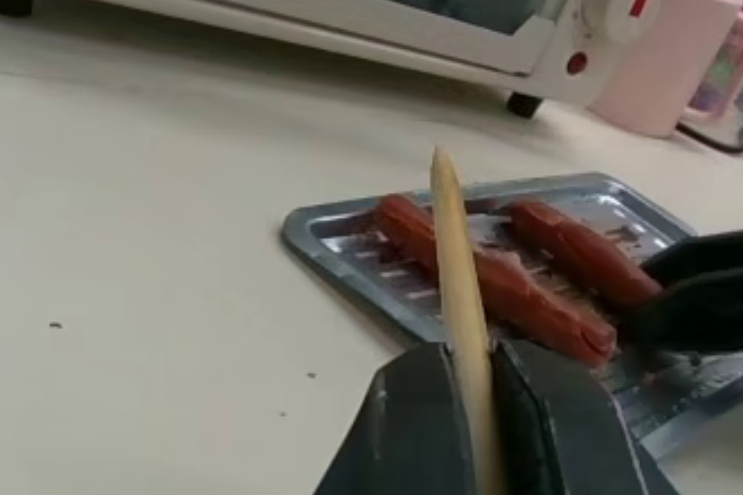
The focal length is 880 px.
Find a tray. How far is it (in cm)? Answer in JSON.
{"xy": [672, 394], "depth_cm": 28.9}
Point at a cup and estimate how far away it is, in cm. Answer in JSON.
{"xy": [703, 46], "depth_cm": 56.1}
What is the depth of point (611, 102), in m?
0.572
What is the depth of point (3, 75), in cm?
30.1
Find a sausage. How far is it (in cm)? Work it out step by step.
Location: (593, 259)
Opposite edges: (512, 207), (649, 298)
Apparent size = sqrt((649 - 512)^2 + (298 - 207)^2) = 164 px
Physical size ≈ 6.4 cm
Depth = focal length * physical size / apparent size = 880 * 6.4 / 164 = 34.3 cm
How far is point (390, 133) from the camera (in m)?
0.401
